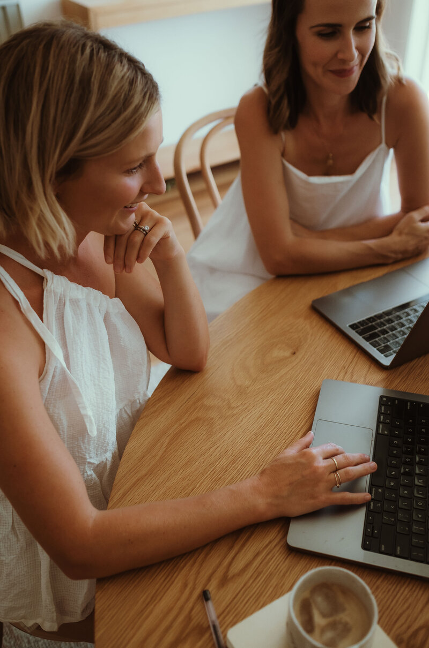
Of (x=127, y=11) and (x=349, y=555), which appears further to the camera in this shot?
(x=127, y=11)

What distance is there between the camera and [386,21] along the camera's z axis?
3.12 m

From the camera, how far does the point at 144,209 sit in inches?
39.2

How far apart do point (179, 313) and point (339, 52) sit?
2.52 feet

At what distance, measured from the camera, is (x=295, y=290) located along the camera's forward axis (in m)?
1.21

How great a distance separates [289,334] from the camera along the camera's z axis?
1062 mm

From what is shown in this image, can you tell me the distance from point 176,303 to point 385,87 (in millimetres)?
843

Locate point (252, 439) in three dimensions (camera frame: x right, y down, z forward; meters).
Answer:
(0.06, 0.18, 0.84)

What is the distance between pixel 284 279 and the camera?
4.14 feet

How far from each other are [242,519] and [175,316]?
447mm

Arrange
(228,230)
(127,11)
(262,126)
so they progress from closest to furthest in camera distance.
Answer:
1. (262,126)
2. (228,230)
3. (127,11)

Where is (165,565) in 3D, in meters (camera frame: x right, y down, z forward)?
(-0.06, 0.31, 0.69)

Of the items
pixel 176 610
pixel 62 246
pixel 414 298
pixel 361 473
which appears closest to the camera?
pixel 176 610

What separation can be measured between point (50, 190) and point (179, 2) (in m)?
2.28

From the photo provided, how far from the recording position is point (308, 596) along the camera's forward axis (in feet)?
1.75

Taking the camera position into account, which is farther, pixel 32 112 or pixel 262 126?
pixel 262 126

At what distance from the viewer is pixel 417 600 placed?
627 millimetres

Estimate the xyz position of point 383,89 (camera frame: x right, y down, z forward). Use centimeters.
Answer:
(44, -61, 141)

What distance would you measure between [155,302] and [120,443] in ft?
0.94

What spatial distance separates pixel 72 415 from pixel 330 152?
106cm

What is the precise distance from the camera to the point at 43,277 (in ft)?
2.89

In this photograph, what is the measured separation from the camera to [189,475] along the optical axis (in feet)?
2.59
